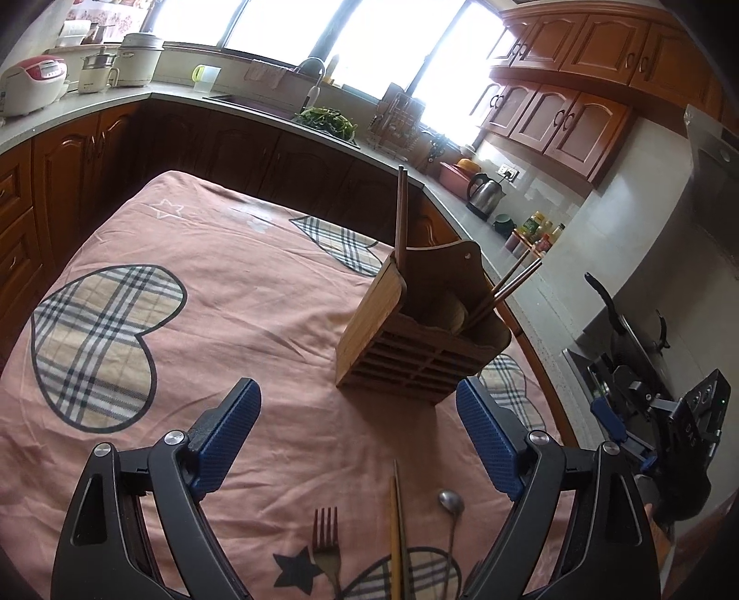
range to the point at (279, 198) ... 49.2 in
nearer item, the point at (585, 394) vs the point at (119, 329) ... the point at (119, 329)
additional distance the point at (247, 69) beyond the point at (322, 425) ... 35.5 in
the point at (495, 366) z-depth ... 18.1 in
